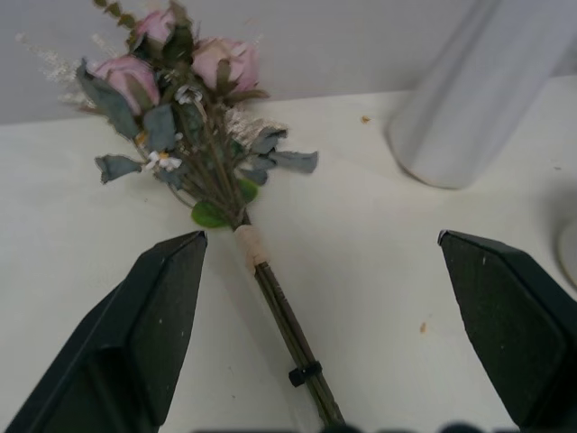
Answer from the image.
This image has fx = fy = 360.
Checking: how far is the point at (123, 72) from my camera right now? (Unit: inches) 8.4 inches.
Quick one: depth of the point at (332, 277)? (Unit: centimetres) 22.7 centimetres.
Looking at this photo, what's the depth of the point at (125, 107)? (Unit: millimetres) 217 millimetres.
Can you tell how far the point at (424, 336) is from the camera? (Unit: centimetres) 21.2 centimetres.
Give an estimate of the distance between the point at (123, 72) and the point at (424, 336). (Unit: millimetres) 242 millimetres.
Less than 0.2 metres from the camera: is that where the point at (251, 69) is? No.
